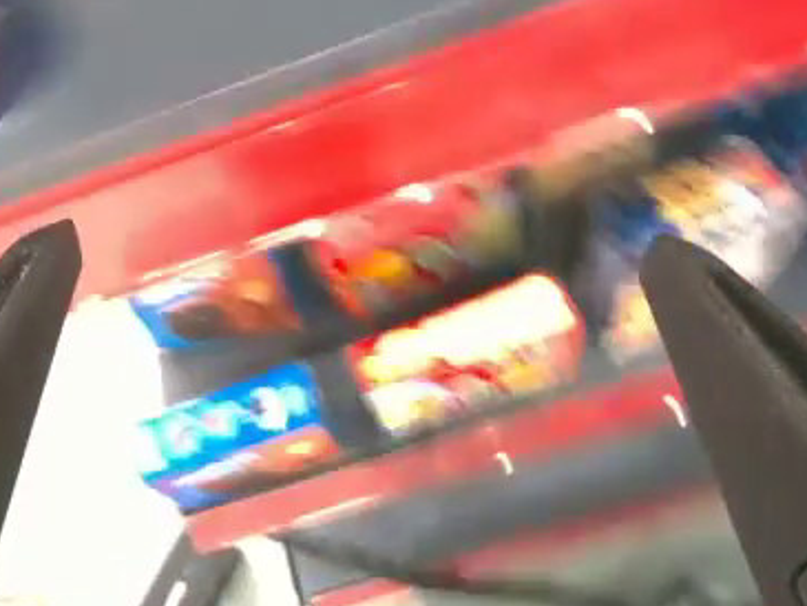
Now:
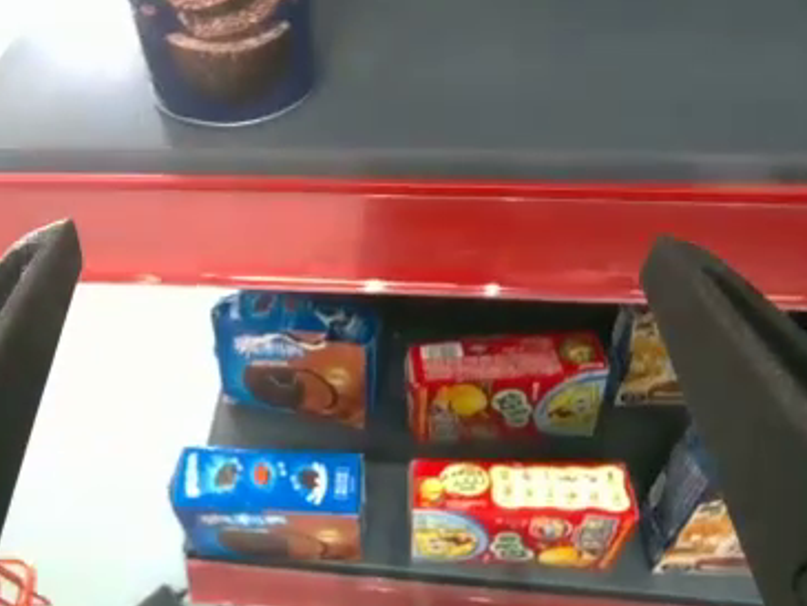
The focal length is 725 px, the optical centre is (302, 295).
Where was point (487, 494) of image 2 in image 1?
[430, 352]
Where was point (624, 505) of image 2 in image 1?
[561, 313]
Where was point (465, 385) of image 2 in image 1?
[380, 253]
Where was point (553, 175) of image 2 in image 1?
[356, 67]
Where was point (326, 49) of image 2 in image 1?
[65, 1]
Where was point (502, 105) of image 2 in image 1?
[277, 1]
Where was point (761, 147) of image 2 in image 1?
out of view
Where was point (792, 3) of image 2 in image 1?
out of view
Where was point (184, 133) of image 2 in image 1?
out of view
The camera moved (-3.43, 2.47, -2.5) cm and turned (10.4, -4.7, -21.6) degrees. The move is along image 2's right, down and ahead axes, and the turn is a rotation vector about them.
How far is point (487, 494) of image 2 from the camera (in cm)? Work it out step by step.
Match in image 1: (430, 352)
Lens distortion: small
Corrected for the turn = (430, 352) rotated by (-10.4, 4.7, 21.6) degrees = (440, 545)
Disparity in y = 545 - 494 = 51 px
Pixels from centre = 545 - 295 = 250 px
Depth = (focal length · move down - pixels from centre · move ahead) / disparity = (725 · 2.47 - 250 · (-2.5)) / 51 = (1790.75 - (-625)) / 51 = 2415.75 / 51 = 47.4 cm
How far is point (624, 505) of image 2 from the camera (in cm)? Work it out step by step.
Match in image 1: (561, 313)
Lens distortion: small
Corrected for the turn = (561, 313) rotated by (-10.4, 4.7, 21.6) degrees = (587, 560)
Disparity in y = 560 - 505 = 55 px
Pixels from centre = 560 - 295 = 265 px
Depth = (focal length · move down - pixels from centre · move ahead) / disparity = (725 · 2.47 - 265 · (-2.5)) / 55 = (1790.75 - (-662.5)) / 55 = 2453.25 / 55 = 44.6 cm
